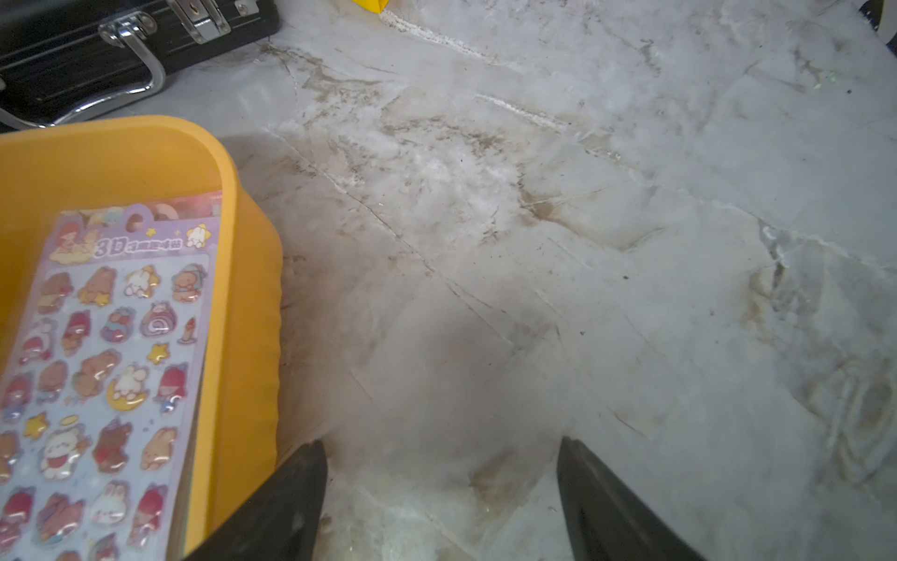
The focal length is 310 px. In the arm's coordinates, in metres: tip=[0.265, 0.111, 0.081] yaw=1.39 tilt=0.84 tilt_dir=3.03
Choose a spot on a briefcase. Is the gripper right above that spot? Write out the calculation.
Briefcase: pixel (73, 52)
Where the gripper would land: (454, 439)
Error right in the image ~ -0.260 m
Error up in the image ~ 0.224 m
Image right, in the arm's axes = (cos(yaw), sin(yaw)) = (cos(1.39), sin(1.39)) = (0.180, 0.984)
Image up, in the arm's axes = (-sin(yaw), cos(yaw)) = (-0.984, 0.180)
Move = error right * image right + error up * image up = -0.260 * (0.180, 0.984) + 0.224 * (-0.984, 0.180) = (-0.267, -0.216) m
Goal = tip + move = (0.265, 0.111) + (-0.267, -0.216) = (-0.002, -0.105) m
Length of the move = sqrt((-0.267)**2 + (-0.216)**2) = 0.343 m
Lined up (within 0.02 m)? 0.343 >= 0.02, so no
